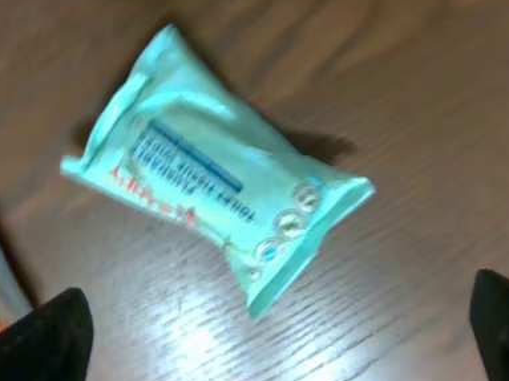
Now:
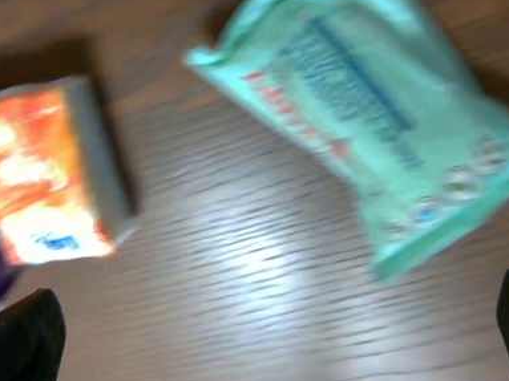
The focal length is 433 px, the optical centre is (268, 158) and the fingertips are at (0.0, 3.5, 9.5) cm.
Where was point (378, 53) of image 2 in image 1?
[204, 138]
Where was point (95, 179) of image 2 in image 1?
out of view
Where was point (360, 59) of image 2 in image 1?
[189, 146]
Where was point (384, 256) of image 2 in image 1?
[253, 296]
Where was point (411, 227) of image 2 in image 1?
[262, 266]
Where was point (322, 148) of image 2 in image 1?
[178, 217]
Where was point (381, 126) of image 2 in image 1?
[217, 192]
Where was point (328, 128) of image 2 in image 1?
[178, 201]
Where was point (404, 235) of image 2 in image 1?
[259, 274]
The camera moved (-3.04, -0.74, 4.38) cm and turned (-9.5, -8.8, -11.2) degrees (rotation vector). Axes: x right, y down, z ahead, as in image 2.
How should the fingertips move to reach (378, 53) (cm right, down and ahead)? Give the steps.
In image 1: (204, 138)
Lens distortion: small
With the camera's turn undone = (204, 138) rotated by (9.5, 8.8, 11.2) degrees = (282, 60)
Shift in x = 282 − 378 = -96 px
Pixels from centre = 282 − 268 = 14 px
Depth = (focal length × move right − pixels from centre × move ahead) / shift = (433 × (-3.04) − 14 × 4.38) / (-96) = (-1316.32 − 61.32) / (-96) = -1377.64 / (-96) = 14.4 cm
Right of the camera = (x − centre x) × depth / focal length = (378 − 268) × 14.4 / 433 = 3.7 cm
Down from the camera = (y − centre y) × depth / focal length = (53 − 158) × 14.4 / 433 = -3.5 cm
Offset = (right, down, depth) − fingertips = (3.7, -3.5, 14.4) − (0.0, 3.5, 9.5) = (3.7, -7.0, 4.9) cm
Between the fingers? no
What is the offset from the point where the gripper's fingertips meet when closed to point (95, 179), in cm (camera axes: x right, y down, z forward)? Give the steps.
In image 1: out of view, so can't triangulate
Depth ≈ 17.6 cm
Right of the camera = (x − centre x) × depth / focal length = (95 − 268) × 17.6 / 433 = -7.0 cm
Down from the camera = (y − centre y) × depth / focal length = (179 − 158) × 17.6 / 433 = 0.9 cm
Offset = (right, down, depth) − fingertips = (-7.0, 0.9, 17.6) − (0.0, 3.5, 9.5) = (-7.0, -2.6, 8.1) cm
Between the fingers? no
